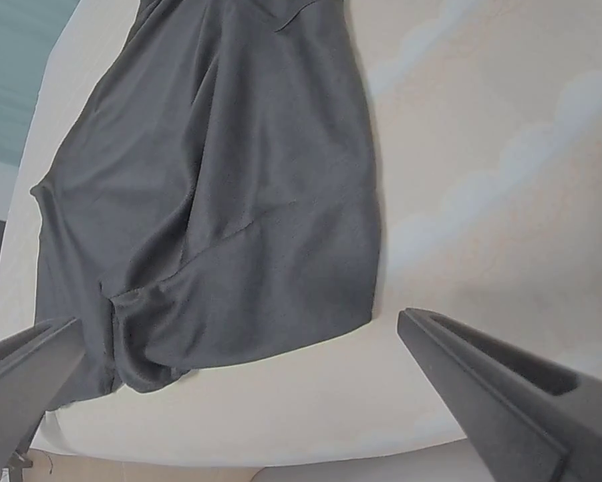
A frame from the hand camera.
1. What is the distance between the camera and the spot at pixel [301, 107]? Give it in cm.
Around 18.3 centimetres.
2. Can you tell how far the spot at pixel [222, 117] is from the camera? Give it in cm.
21.1 centimetres or so.
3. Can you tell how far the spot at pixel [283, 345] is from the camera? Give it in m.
0.172 metres or so.
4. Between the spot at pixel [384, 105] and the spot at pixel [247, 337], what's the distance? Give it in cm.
It comes to 13.6 centimetres.
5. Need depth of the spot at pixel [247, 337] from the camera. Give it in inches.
7.2 inches from the camera.
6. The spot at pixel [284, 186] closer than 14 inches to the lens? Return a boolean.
true
